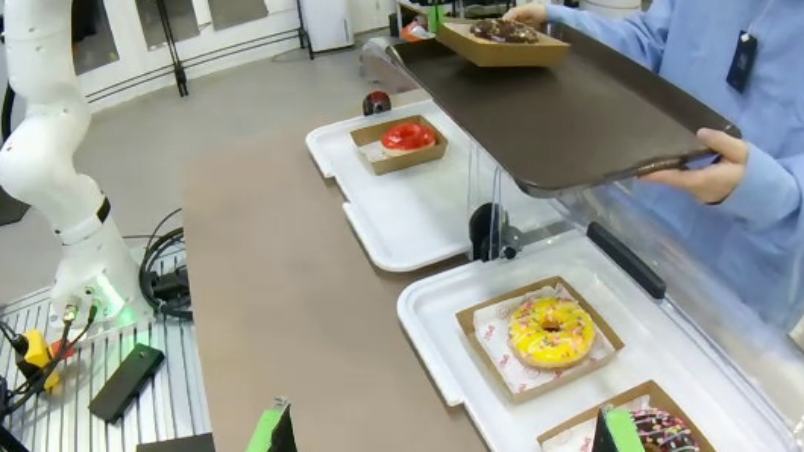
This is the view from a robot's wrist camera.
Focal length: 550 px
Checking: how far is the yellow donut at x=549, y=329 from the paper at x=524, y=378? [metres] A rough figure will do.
Straight line: 0.06 m.
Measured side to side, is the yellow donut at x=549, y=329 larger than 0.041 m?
Yes
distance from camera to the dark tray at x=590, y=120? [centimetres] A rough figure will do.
53 cm from the camera.
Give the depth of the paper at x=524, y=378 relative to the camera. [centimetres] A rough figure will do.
57 cm or so.
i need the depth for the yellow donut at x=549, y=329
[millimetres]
About 586 mm from the camera.
